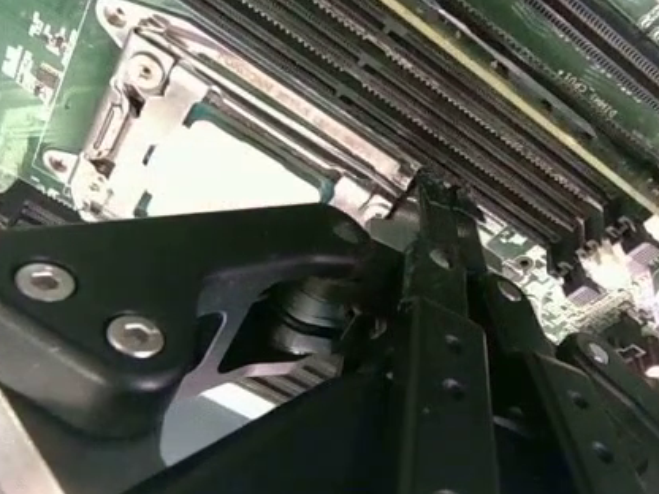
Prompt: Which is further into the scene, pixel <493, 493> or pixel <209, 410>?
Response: Pixel <209, 410>, I'd say.

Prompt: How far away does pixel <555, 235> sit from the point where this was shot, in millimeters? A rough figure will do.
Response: About 164 mm from the camera.

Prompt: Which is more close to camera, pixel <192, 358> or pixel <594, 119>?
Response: The closer one is pixel <192, 358>.

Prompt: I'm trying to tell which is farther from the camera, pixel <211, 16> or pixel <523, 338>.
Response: Pixel <211, 16> lies farther out.

